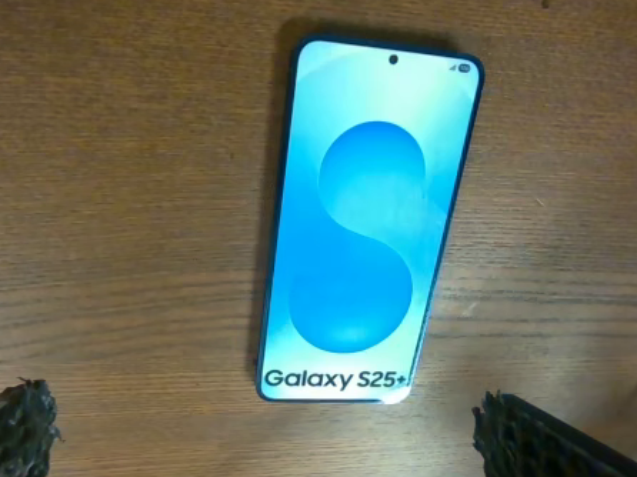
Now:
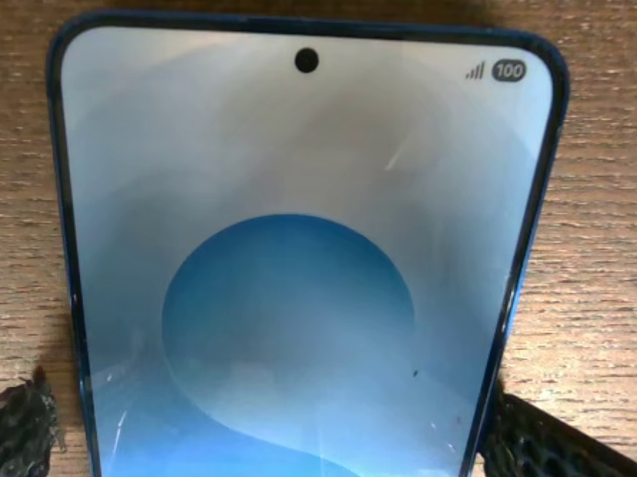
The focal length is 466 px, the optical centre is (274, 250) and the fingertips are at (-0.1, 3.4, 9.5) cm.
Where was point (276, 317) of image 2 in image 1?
[369, 167]
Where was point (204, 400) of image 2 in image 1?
[330, 207]
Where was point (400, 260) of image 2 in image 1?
[421, 144]
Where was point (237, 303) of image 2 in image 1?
[355, 159]
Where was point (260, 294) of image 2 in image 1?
[365, 156]
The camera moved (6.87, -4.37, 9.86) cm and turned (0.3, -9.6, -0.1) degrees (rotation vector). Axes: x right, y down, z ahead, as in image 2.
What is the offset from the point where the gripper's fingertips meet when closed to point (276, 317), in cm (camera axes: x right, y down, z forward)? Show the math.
Match in image 1: (369, 167)
Lens distortion: small
With the camera's turn undone = (369, 167) rotated by (-0.3, 9.6, 0.1) degrees = (454, 166)
Disparity in x = 454 − 276 = 178 px
Pixels from centre = 454 − 274 = 180 px
Depth = (focal length × move right − pixels from centre × move ahead) / disparity = (466 × 6.87 − 180 × 9.86) / 178 = (3201.42 − 1774.8) / 178 = 1426.62 / 178 = 8.0 cm
Right of the camera = (x − centre x) × depth / focal length = (276 − 274) × 8.0 / 466 = 0.0 cm
Down from the camera = (y − centre y) × depth / focal length = (317 − 250) × 8.0 / 466 = 1.2 cm
Offset = (right, down, depth) − fingertips = (0.0, 1.2, 8.0) − (-0.1, 3.4, 9.5) = (0.1, -2.2, -1.5) cm
Between the fingers? no
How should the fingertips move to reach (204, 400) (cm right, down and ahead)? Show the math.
Match in image 1: (330, 207)
Lens distortion: small
With the camera's turn undone = (330, 207) rotated by (-0.3, 9.6, 0.1) degrees = (412, 208)
Disparity in x = 412 − 204 = 208 px
Pixels from centre = 412 − 274 = 138 px
Depth = (focal length × move right − pixels from centre × move ahead) / disparity = (466 × 6.87 − 138 × 9.86) / 208 = (3201.42 − 1360.68) / 208 = 1840.74 / 208 = 8.8 cm
Right of the camera = (x − centre x) × depth / focal length = (204 − 274) × 8.8 / 466 = -1.3 cm
Down from the camera = (y − centre y) × depth / focal length = (400 − 250) × 8.8 / 466 = 2.8 cm
Offset = (right, down, depth) − fingertips = (-1.3, 2.8, 8.8) − (-0.1, 3.4, 9.5) = (-1.2, -0.6, -0.7) cm
Between the fingers? yes
